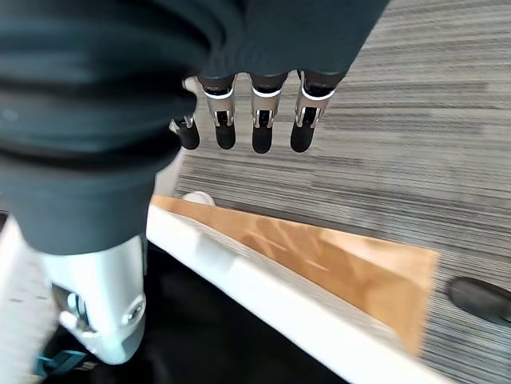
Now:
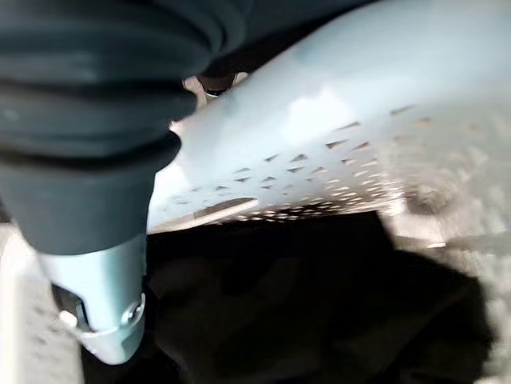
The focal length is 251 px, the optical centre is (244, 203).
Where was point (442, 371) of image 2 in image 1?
out of view
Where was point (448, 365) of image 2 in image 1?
out of view
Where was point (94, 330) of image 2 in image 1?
on the gripper
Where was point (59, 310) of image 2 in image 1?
on the gripper
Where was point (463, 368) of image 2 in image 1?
out of view
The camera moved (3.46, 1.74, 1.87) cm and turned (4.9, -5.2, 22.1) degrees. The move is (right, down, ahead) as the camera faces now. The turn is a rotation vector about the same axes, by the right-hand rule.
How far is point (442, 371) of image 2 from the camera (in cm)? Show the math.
In image 1: out of view, so can't triangulate
Estimated depth ≈ 13.5 cm
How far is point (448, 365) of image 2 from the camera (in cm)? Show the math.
In image 1: out of view, so can't triangulate
Estimated depth ≈ 13.6 cm
